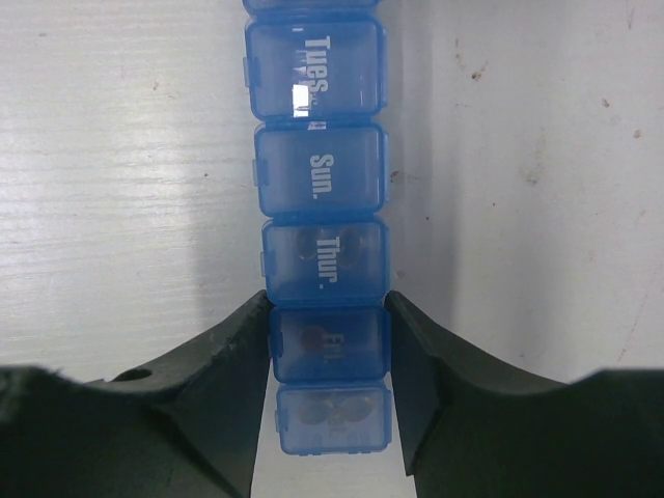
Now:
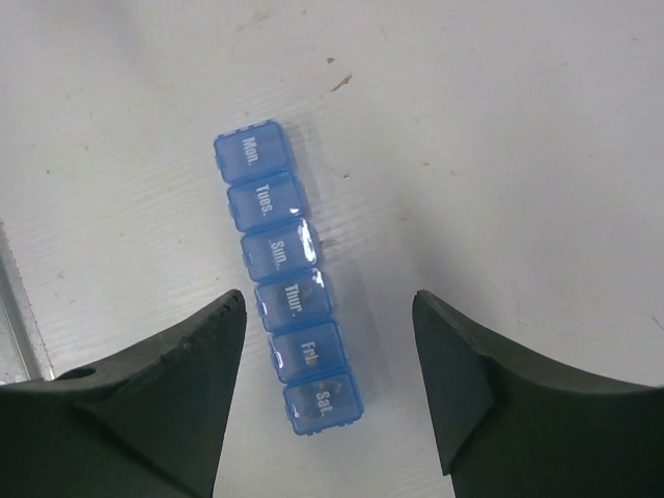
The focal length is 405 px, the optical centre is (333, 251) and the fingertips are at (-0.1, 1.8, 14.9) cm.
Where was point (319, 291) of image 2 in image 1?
[372, 257]
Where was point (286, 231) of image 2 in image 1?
[343, 140]
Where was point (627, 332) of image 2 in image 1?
out of view
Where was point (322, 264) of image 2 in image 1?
[387, 211]
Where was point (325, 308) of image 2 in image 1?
[375, 287]
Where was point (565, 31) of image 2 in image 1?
out of view
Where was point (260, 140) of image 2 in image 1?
out of view
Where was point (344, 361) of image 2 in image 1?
[384, 371]
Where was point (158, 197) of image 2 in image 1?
out of view
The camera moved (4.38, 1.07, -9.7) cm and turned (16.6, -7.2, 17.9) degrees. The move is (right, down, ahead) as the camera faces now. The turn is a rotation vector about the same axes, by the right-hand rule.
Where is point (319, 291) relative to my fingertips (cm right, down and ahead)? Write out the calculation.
In image 1: (372, 257)
Lens distortion: small
Corrected for the turn = (372, 257) rotated by (-16.6, 7.2, -17.9) degrees = (446, 356)
Disparity in x = 446 - 319 = 127 px
Pixels from centre = 446 - 333 = 113 px
Depth = (focal length * move right - pixels from centre * move ahead) / disparity = (405 * 4.38 - 113 * (-9.7)) / 127 = (1773.9 - (-1096.1)) / 127 = 2870 / 127 = 22.6 cm
Right of the camera = (x - centre x) * depth / focal length = (319 - 333) * 22.6 / 405 = -0.8 cm
Down from the camera = (y - centre y) * depth / focal length = (291 - 251) * 22.6 / 405 = 2.2 cm
Offset = (right, down, depth) - fingertips = (-0.8, 2.2, 22.6) - (-0.1, 1.8, 14.9) = (-0.7, 0.4, 7.7) cm
If I closed now, would that point be between the fingertips? no
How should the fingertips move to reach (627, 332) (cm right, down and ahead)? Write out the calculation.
In image 1: out of view, so can't triangulate
Depth by eye ≈ 22.8 cm
Right of the camera ≈ 16.8 cm
Down from the camera ≈ 4.6 cm
Offset = (right, down, depth) - fingertips = (16.8, 4.6, 22.8) - (-0.1, 1.8, 14.9) = (16.9, 2.8, 7.9) cm
If I closed now, would that point be between the fingertips? no
